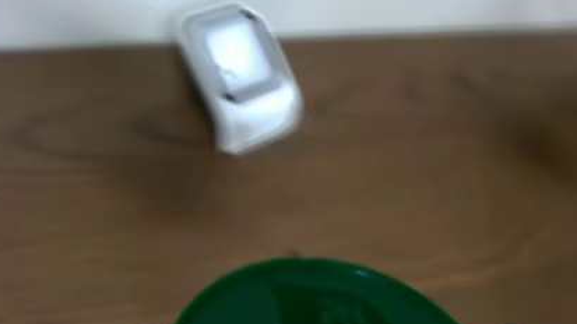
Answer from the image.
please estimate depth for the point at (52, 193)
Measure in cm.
approx. 42.5 centimeters
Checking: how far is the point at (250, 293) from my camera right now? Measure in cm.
approx. 9.1 centimeters
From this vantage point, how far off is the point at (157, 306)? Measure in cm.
approx. 40.1 centimeters
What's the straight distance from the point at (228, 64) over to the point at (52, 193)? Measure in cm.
approx. 20.0 centimeters
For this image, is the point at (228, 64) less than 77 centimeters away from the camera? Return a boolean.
true
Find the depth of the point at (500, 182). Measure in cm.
approx. 56.1 centimeters
